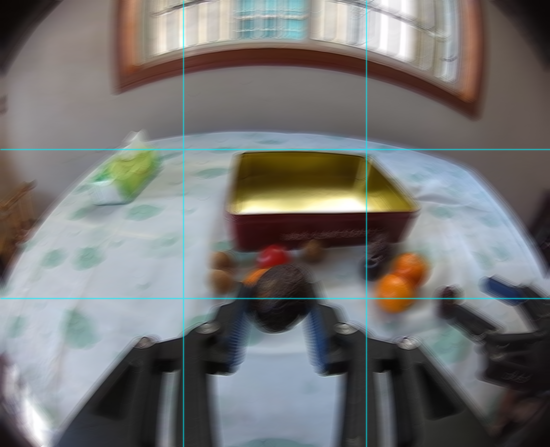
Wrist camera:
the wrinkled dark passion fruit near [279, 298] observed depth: 9.6 cm.
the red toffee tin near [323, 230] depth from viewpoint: 23.0 cm.
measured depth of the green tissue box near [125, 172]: 30.1 cm.
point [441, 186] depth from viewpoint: 39.8 cm.
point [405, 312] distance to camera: 18.0 cm.
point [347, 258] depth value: 23.6 cm.
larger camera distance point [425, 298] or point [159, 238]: Point [159, 238].
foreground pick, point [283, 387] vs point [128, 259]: Point [283, 387].
